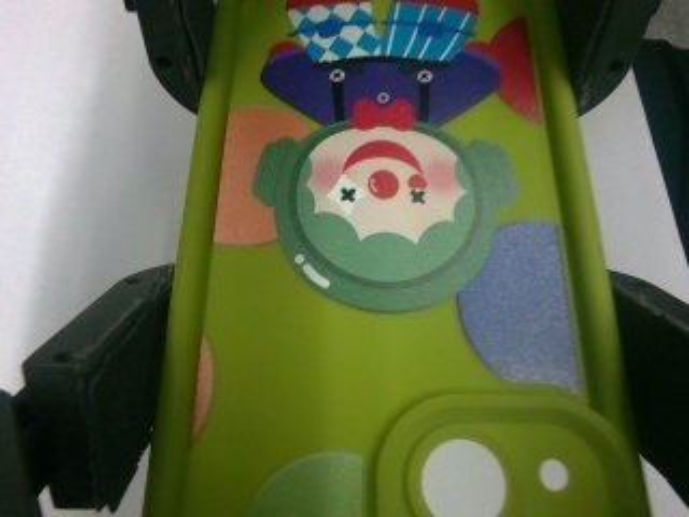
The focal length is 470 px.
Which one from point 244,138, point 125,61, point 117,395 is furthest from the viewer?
point 125,61

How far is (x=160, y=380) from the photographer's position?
2.86 inches

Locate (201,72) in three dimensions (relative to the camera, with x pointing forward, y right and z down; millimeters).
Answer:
(91, -28, -37)

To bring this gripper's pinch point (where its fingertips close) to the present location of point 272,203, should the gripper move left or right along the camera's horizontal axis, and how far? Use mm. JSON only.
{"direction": "left", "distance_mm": 20}

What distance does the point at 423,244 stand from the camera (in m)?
0.08

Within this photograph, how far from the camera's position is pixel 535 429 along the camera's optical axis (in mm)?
69

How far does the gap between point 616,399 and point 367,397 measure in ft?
0.12

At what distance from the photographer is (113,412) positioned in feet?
0.20

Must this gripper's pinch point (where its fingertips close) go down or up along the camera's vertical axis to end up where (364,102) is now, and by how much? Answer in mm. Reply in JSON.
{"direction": "up", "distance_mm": 37}

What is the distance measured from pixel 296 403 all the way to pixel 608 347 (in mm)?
49

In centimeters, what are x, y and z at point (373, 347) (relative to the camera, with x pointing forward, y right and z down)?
(7.3, 0.4, 1.4)

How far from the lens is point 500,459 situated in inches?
2.65

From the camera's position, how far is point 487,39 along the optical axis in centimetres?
9.0

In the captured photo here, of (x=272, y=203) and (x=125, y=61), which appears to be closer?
(x=272, y=203)

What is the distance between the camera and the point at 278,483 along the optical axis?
0.220 feet

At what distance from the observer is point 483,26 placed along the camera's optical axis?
9.1cm

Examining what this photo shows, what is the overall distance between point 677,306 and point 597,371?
16 mm

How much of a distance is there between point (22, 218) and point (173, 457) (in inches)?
6.95

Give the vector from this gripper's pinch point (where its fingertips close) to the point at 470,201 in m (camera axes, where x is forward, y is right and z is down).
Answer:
(-0.032, 0.014, -0.017)

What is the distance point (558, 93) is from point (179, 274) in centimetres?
7.4

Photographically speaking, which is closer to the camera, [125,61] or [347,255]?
[347,255]

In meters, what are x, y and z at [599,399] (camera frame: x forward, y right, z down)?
(0.071, 0.039, 0.021)

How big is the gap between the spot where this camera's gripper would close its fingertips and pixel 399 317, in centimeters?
3.9

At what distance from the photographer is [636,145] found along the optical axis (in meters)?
0.21

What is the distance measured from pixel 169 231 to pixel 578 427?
6.69 inches

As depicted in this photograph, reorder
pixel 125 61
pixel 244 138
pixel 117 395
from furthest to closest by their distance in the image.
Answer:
pixel 125 61 → pixel 244 138 → pixel 117 395
